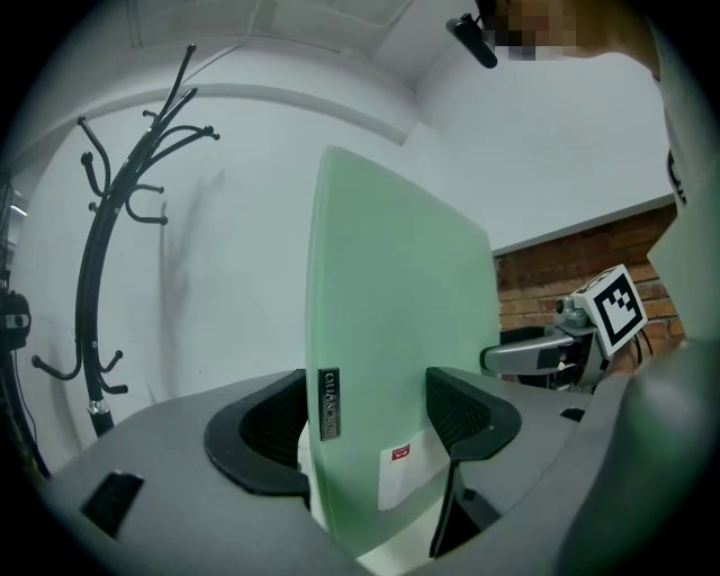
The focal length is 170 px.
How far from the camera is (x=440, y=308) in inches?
4.65

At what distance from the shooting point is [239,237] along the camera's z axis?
0.416m

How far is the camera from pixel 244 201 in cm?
43.2

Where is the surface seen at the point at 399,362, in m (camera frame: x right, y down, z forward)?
(0.023, 0.048, 0.100)

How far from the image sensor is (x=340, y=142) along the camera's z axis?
623 mm

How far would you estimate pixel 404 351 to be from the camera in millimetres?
102

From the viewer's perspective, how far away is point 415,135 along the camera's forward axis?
0.719 metres

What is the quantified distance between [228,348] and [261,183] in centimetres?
50.8

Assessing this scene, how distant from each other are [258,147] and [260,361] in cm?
72.4

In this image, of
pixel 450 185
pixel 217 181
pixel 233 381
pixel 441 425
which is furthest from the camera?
pixel 450 185

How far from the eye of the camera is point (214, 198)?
38.9cm

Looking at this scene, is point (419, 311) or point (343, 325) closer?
point (343, 325)

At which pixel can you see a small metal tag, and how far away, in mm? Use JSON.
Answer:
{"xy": [329, 404], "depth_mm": 76}

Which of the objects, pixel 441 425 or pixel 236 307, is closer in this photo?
pixel 441 425

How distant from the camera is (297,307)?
1.519 ft

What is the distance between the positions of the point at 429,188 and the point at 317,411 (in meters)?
0.855

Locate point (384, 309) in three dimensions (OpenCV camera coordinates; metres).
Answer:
(0.012, 0.014, 0.100)

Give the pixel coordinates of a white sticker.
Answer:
(399, 467)
